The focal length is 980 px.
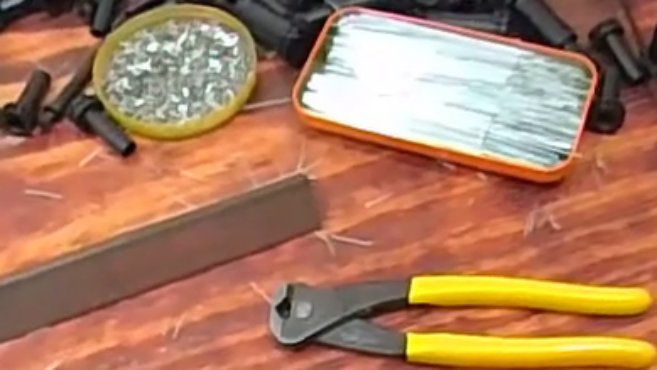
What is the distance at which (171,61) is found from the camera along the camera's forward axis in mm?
540

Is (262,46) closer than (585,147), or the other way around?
(585,147)

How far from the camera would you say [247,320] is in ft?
1.488

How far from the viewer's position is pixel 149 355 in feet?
1.466

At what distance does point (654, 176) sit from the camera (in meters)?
0.476

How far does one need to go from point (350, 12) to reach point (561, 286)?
0.191 m

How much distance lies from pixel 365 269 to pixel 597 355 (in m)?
0.113

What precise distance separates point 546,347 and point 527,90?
142mm

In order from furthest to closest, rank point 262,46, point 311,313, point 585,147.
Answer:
point 262,46 > point 585,147 > point 311,313

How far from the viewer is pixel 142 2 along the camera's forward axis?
565 mm

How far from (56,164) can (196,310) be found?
0.384 feet

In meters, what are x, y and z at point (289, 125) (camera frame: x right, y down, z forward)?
(-0.020, -0.031, 0.514)

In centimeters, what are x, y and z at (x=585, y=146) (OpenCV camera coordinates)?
(12.9, -2.0, 48.9)

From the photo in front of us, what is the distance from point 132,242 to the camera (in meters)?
0.462

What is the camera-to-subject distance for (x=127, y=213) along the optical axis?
49.5 centimetres

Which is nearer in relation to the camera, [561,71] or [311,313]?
[311,313]

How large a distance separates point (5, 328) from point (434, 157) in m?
0.217

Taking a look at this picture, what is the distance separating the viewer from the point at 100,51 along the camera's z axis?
0.545 m

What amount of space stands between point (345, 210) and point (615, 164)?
0.136 m

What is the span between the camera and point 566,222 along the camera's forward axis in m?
0.466

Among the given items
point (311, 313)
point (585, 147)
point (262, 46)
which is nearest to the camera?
point (311, 313)

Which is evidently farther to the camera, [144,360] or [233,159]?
[233,159]

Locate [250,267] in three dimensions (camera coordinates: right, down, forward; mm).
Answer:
(-36, 39, 468)
